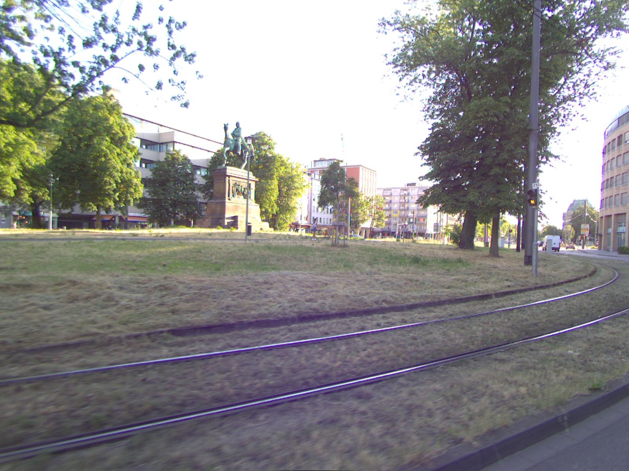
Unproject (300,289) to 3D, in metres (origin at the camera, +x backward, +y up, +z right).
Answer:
(-7.71, -1.04, -0.29)

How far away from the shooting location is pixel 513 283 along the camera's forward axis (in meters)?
10.9

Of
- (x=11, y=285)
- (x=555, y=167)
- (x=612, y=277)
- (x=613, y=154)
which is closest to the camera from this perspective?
(x=11, y=285)

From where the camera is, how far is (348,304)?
277 inches

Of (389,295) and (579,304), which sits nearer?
(389,295)

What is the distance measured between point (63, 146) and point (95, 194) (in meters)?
5.78

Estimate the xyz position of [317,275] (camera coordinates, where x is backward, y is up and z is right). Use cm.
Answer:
(-926, -92, 6)

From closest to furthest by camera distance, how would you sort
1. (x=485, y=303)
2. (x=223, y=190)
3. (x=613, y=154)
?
(x=485, y=303), (x=223, y=190), (x=613, y=154)

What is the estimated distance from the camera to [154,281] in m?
7.40

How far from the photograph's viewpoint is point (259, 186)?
5733cm

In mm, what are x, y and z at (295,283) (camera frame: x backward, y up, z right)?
(-8223, -986, -400)

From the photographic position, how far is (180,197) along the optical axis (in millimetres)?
58868

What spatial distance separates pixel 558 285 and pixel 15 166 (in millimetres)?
45306

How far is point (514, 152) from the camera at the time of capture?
16.9m

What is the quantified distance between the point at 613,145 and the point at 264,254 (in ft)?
276

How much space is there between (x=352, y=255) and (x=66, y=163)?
38.8 metres

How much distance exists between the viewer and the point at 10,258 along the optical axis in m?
9.44

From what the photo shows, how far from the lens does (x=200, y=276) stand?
7.97 metres

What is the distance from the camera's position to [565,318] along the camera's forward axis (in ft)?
22.7

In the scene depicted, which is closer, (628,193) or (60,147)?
(60,147)

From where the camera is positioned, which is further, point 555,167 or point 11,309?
point 555,167

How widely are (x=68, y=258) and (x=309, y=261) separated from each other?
661cm

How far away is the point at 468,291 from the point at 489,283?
1406mm
